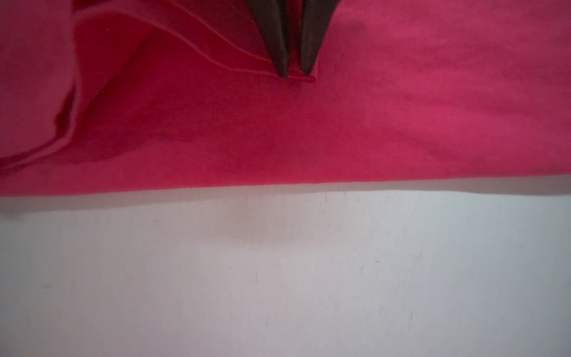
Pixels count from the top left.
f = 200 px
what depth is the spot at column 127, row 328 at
0.103 meters.

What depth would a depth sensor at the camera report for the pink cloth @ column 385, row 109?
0.099 meters.

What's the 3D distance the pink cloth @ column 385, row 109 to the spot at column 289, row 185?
0.059 meters.

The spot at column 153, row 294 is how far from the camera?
0.103 meters.

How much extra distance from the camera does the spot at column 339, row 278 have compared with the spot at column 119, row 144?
0.023 meters.

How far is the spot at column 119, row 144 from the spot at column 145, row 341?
0.096 meters.

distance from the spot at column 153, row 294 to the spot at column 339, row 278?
0.098 meters.

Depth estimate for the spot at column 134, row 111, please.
0.088 meters.

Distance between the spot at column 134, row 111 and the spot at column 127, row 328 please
0.103 meters.

